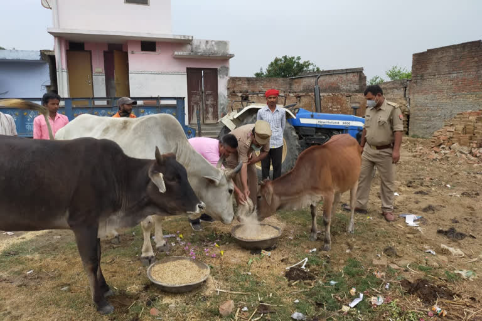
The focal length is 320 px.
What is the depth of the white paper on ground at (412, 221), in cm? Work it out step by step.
Opposite edges: (400, 216), (419, 220)
Real size ≈ 31.8 cm
Apparent size = √((419 − 400)² + (220 − 216)²) = 19 px
Distance from the camera = focal length × real size ÷ apparent size = 320 × 31.8 ÷ 19 = 535.6 cm
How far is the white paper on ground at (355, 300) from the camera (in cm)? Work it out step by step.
Opposite edges: (349, 307), (363, 294)
Real size ≈ 18.4 cm
Apparent size = √((363 − 349)² + (307 − 294)²) = 19 px
Distance from the camera = focal length × real size ÷ apparent size = 320 × 18.4 ÷ 19 = 309.9 cm
